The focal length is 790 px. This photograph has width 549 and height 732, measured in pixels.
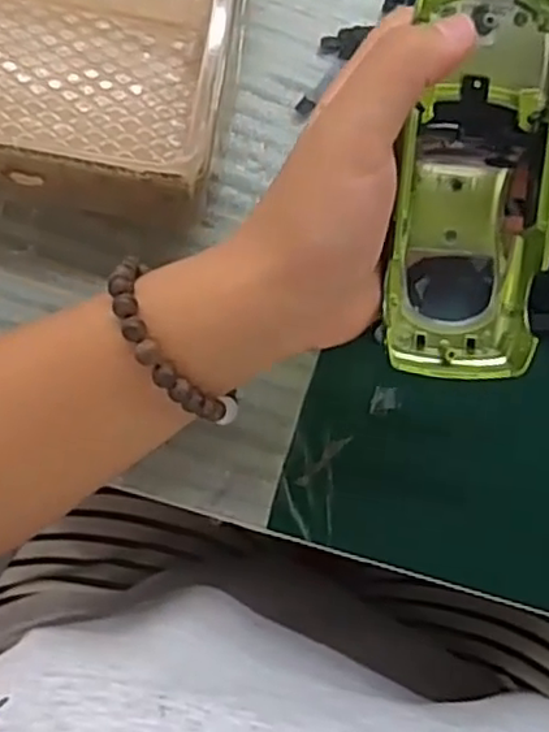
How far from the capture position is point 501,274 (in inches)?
11.16

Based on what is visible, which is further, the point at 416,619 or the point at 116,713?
the point at 416,619

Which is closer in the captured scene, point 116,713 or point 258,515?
point 116,713

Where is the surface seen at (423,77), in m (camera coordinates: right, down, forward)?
(0.042, -0.082, 0.220)

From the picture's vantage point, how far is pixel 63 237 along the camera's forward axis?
32.7 centimetres

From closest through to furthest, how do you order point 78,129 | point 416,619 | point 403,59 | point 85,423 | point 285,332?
point 403,59
point 285,332
point 85,423
point 78,129
point 416,619

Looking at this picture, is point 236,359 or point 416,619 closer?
point 236,359

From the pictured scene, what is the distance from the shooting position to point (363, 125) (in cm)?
21.9

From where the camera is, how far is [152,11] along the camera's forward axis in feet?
1.08

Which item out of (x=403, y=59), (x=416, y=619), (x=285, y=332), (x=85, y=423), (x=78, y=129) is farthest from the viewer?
(x=416, y=619)

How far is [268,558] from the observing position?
500 mm

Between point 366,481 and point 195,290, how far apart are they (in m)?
0.13

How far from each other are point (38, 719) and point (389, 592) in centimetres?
32.1

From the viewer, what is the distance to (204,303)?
0.800 ft

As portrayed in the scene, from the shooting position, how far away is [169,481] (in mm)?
322

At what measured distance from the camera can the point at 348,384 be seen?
1.086ft

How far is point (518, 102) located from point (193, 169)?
11.6 cm

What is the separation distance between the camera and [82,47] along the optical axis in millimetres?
327

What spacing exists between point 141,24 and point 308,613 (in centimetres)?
32.3

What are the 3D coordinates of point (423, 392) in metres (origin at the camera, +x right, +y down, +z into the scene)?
(0.064, 0.011, 0.335)

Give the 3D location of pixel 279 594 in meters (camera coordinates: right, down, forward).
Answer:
(0.003, 0.134, 0.467)

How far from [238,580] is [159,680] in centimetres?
22.5

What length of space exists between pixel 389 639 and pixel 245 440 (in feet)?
0.63
